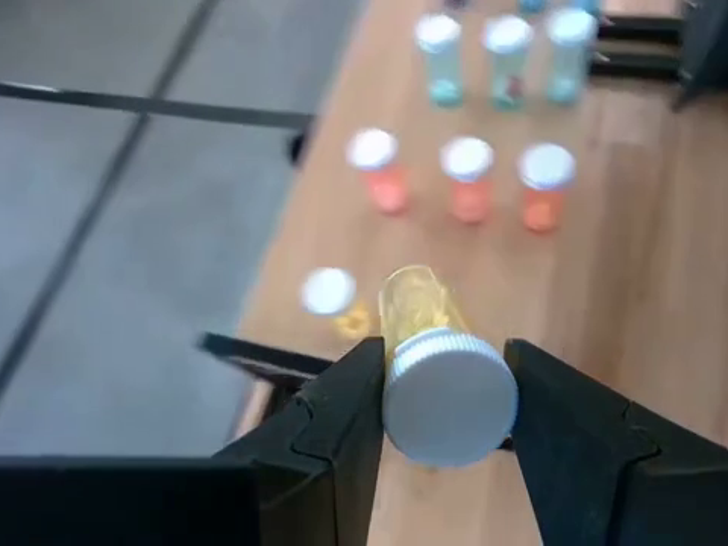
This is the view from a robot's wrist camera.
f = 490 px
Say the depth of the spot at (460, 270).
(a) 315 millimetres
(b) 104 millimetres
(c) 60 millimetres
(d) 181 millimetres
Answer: a
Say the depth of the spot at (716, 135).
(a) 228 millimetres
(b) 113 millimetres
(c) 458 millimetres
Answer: c
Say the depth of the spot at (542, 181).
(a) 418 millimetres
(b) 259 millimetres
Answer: b
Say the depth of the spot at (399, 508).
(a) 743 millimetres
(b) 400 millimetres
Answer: b
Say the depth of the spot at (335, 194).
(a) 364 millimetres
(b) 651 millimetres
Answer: a
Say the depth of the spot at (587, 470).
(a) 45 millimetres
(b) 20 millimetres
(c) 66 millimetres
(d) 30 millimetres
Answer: c
